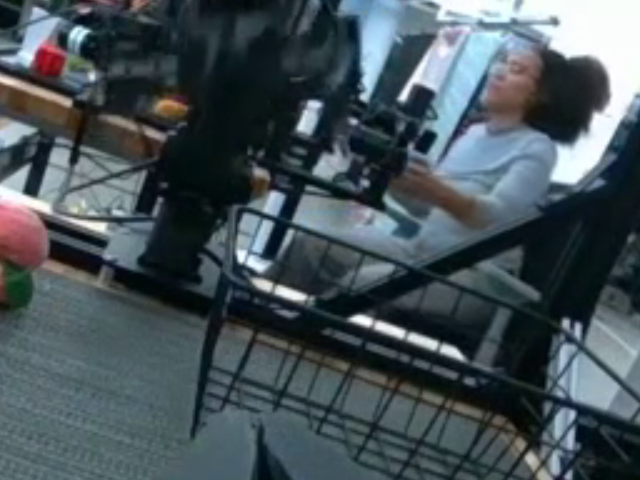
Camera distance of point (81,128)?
1678 mm, roughly.
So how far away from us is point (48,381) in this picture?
Its depth is about 502 mm.
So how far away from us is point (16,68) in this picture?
Approximately 1846 mm.
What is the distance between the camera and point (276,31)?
Close to 634 mm.
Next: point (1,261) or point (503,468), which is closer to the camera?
Going with point (1,261).
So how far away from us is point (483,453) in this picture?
Estimated at 695 mm.
